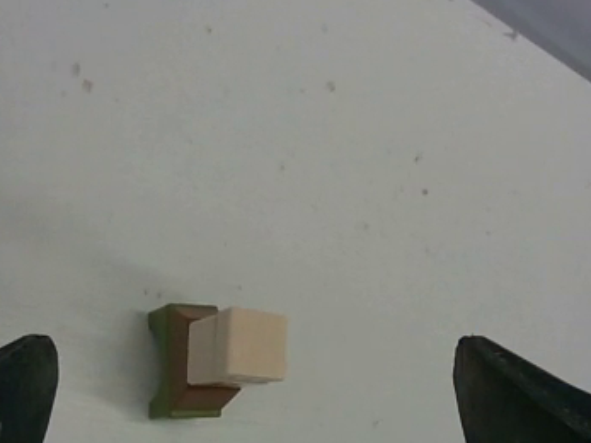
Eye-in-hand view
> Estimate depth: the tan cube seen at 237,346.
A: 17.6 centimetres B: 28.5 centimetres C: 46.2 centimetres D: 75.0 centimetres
B
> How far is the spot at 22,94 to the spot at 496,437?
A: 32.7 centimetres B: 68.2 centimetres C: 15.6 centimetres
A
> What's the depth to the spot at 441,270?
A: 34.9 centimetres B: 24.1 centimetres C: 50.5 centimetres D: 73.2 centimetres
C
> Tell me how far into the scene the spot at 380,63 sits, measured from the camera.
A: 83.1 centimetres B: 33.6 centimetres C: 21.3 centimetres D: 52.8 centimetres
D
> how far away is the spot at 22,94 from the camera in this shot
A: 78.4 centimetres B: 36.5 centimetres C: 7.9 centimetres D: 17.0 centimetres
B
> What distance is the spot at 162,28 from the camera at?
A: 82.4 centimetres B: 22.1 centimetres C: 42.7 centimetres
C
